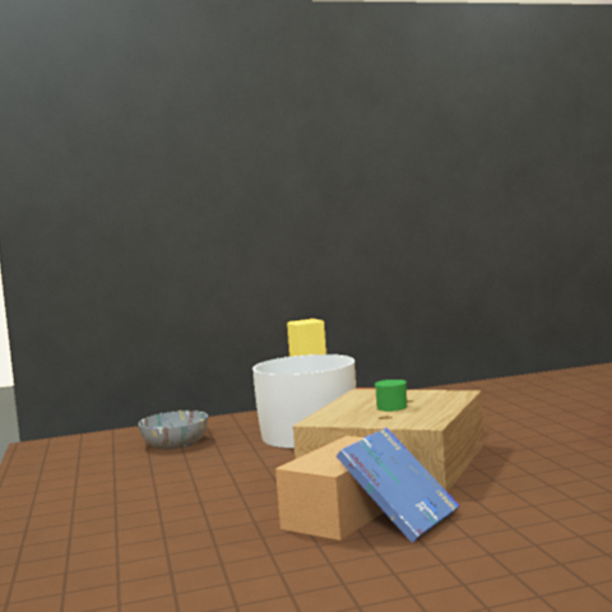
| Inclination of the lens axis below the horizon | 6° |
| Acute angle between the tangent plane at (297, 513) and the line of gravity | 0° |
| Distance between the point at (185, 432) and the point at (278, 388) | 118 millimeters |
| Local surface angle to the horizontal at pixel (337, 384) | 89° |
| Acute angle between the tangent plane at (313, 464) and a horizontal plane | 0° |
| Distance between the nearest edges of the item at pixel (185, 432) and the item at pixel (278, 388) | 58 millimeters |
